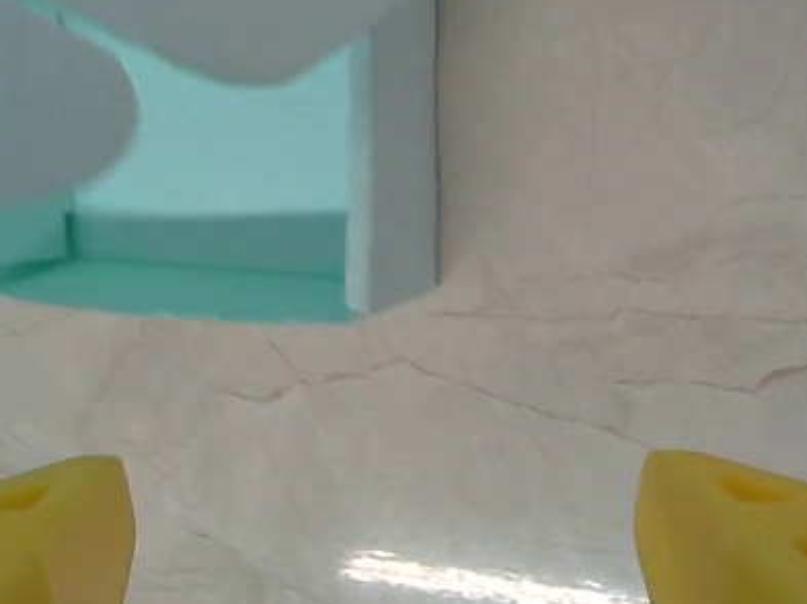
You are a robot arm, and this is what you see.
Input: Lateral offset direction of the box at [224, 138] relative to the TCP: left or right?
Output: left
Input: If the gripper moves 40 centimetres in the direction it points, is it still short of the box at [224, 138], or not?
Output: no
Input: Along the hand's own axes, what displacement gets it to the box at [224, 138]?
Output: left 4.7 centimetres, then down 2.4 centimetres, then forward 16.5 centimetres
